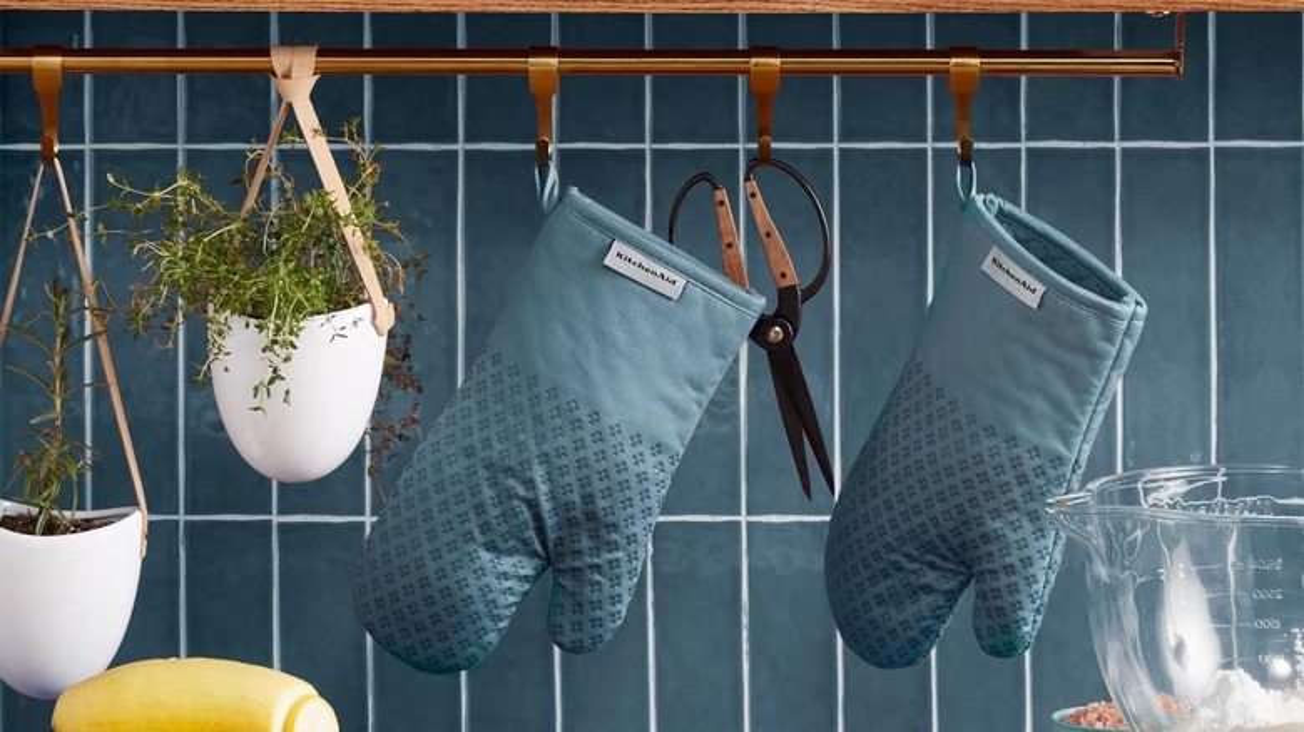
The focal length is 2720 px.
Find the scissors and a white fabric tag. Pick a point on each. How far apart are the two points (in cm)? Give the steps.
Scissors: pixel (786, 305), depth ≈ 174.0 cm
White fabric tag: pixel (644, 269), depth ≈ 167.8 cm
Difference in the image plane ≈ 9.3 cm
Depth difference = 174.0 - 167.8 = 6.2 cm
Straight-line distance = sqrt(difference in the image plane^2 + depth difference^2) = sqrt(9.3^2 + 6.2^2) = 11.2 cm
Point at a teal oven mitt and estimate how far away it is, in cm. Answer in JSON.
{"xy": [555, 443], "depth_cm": 166.9}
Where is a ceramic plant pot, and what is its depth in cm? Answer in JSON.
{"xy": [313, 393], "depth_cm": 171.0}
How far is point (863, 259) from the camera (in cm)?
194.0
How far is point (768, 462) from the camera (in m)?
1.944
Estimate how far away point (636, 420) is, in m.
1.674
